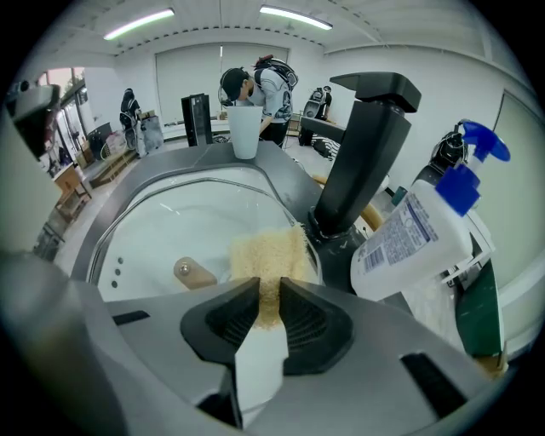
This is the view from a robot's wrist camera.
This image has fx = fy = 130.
Query: Guess how far the surface at (238,215) is from the lens. [meters]
Result: 0.21 m
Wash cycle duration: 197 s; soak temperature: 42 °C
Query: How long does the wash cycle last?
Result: The wash cycle lasts 197 s.
Query: What is the distance between the camera and the surface at (201,103)? [meters]
Result: 1.52 m
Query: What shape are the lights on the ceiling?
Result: They are long, thin and straight.
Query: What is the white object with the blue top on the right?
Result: a pump or spray bottle
Query: Which is more close to camera, the surface at (256,208) or the surface at (303,133)?
Result: the surface at (256,208)
Query: Which of the yellow sponge near (266,251) or the surface at (216,203) is the shorter distance from the camera?
Result: the yellow sponge near (266,251)
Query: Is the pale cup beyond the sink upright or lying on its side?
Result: The cup is upright.
